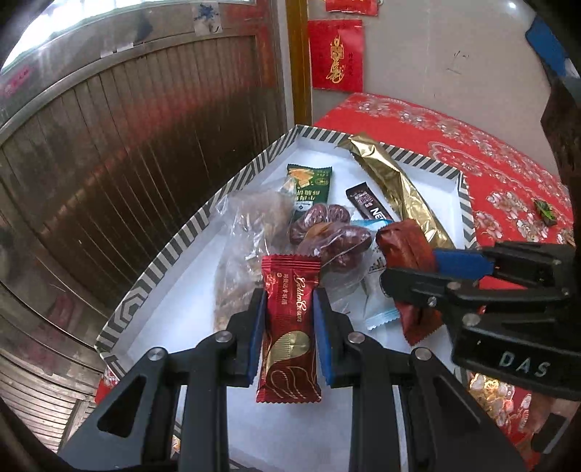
- Euclidean distance the point at column 195, row 58 to the point at column 170, row 231 (cm): 35
- the point at column 371, row 69 / the point at column 326, row 310 distance (cm): 72
- depth margin the point at column 315, row 101 over the point at column 138, row 330 (cm): 53
- the point at column 240, row 72 depth (from camera) (cm): 41
- the point at column 170, row 231 camera range (cm): 41
- the point at column 326, row 310 depth value (cm): 10
- depth of the point at column 195, row 58 (cm): 29
